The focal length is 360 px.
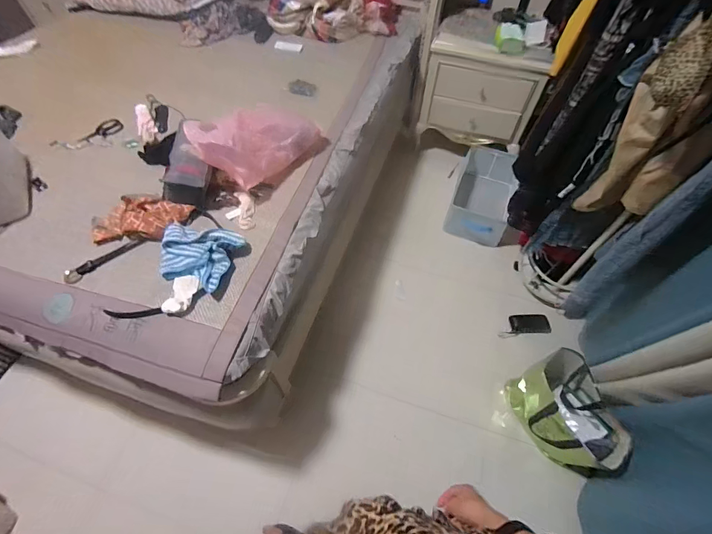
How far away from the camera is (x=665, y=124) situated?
84.6 centimetres

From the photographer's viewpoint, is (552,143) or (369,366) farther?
(369,366)

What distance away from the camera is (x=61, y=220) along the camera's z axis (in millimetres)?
1098

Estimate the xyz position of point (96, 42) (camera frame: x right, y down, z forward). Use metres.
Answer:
(-1.108, -0.959, 1.525)

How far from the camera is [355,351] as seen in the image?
1.501 metres

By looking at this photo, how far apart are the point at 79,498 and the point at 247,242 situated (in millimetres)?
998

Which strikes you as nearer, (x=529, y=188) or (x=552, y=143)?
(x=552, y=143)

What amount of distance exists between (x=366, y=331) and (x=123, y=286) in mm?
915

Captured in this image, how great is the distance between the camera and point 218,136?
38.04 inches

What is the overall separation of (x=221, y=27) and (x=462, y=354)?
1.800m

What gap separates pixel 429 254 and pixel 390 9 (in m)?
1.164

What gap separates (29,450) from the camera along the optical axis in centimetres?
120.3

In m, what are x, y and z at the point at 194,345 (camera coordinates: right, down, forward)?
(-0.399, 0.193, 0.879)

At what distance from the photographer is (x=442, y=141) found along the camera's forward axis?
1919 millimetres

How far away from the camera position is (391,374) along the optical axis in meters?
1.472

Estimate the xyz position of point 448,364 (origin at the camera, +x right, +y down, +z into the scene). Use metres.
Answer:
(0.379, 0.401, 1.462)

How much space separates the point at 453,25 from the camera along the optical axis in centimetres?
157.8

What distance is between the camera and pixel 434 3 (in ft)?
4.997

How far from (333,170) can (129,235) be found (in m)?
0.639

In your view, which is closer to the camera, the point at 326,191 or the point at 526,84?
the point at 326,191

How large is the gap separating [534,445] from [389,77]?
5.010ft

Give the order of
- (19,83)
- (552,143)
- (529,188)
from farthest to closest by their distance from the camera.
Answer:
(19,83)
(529,188)
(552,143)

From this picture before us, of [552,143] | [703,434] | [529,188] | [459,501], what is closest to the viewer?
[459,501]
